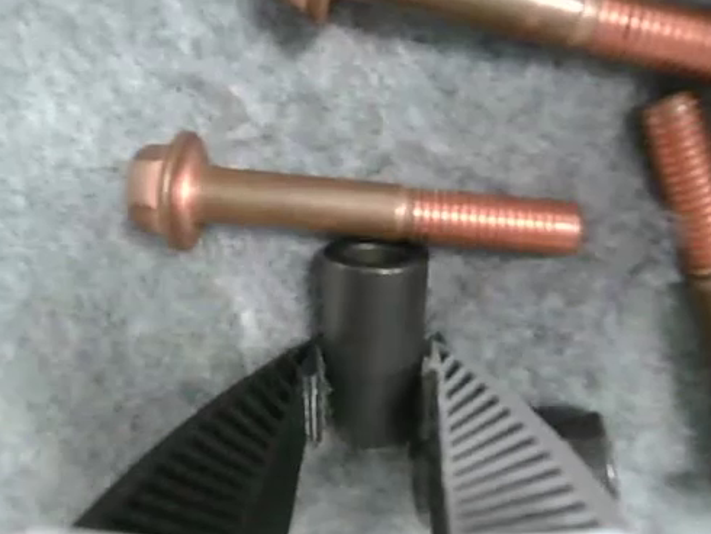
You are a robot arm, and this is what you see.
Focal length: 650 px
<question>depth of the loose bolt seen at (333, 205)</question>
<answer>approximately 107 millimetres</answer>
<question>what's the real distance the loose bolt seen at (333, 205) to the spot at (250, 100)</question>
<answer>approximately 24 millimetres</answer>
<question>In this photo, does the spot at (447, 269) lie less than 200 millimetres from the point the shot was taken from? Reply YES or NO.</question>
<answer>YES</answer>
